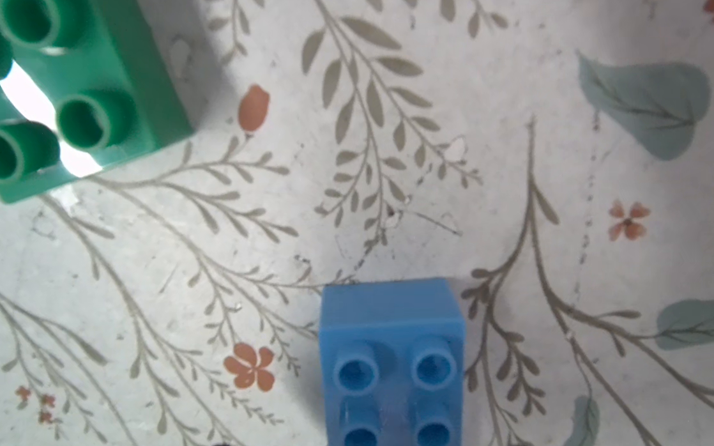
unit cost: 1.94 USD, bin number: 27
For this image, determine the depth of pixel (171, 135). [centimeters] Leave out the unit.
8.6
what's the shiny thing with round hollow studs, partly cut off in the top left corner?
a toy building brick
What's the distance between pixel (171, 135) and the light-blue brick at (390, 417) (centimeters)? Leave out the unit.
7.2
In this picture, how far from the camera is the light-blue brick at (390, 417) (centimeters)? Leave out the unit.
9.5
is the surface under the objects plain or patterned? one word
Patterned
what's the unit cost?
1.94 USD
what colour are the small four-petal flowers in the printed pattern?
The small flowers are a reddish-orange.
